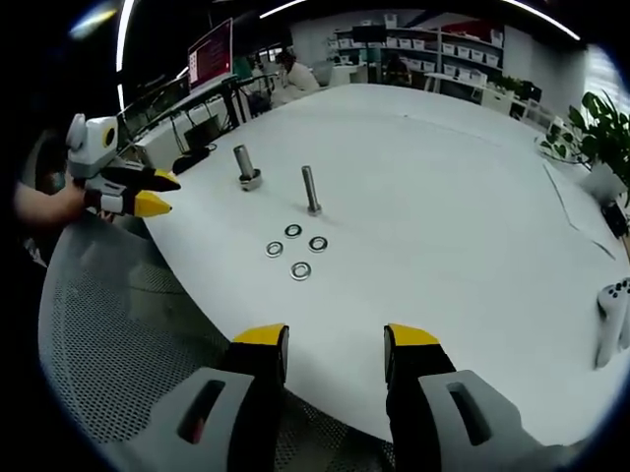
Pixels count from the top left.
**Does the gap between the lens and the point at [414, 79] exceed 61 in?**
yes

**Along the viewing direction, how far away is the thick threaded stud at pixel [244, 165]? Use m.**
0.27 m

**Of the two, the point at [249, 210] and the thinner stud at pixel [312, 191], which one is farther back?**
the point at [249, 210]

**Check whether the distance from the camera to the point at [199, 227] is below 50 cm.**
yes

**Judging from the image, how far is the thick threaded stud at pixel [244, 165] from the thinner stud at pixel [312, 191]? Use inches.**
5 in

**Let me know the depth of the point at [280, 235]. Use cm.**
23 cm

